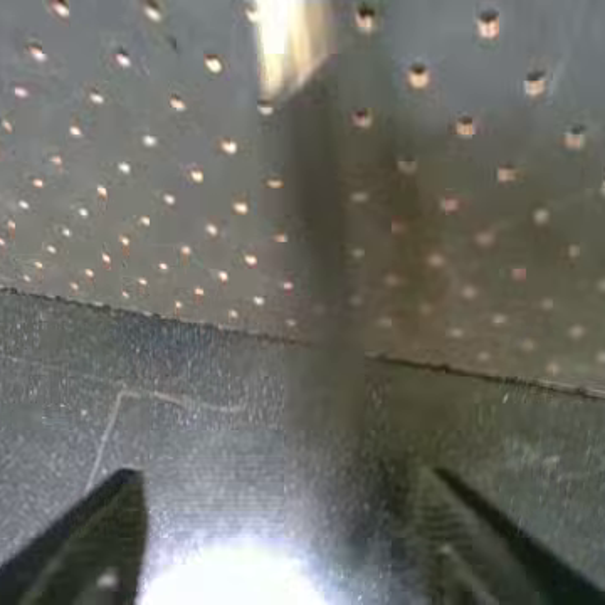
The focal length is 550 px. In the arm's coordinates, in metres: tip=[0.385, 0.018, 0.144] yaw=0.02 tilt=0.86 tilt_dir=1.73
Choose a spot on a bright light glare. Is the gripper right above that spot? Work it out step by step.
Bright light glare: pixel (241, 573)
Going straight down, the gripper lands at: (335, 496)
Error right in the image ≈ -0.038 m
Error up in the image ≈ -0.030 m
Image right, in the arm's axes = (cos(yaw), sin(yaw)) = (cos(0.02), sin(0.02)) = (1.000, 0.020)
Image up, in the arm's axes = (-sin(yaw), cos(yaw)) = (-0.020, 1.000)
Move = error right * image right + error up * image up = -0.038 * (1.000, 0.020) + (-0.030) * (-0.020, 1.000) = (-0.037, -0.031) m
Target = tip + move = (0.385, 0.018) + (-0.037, -0.031) = (0.348, -0.013) m
Distance to move = sqrt((-0.037)^2 + (-0.031)^2) = 0.048 m
Lined up (within 0.02 m)? 0.048 >= 0.02, so no
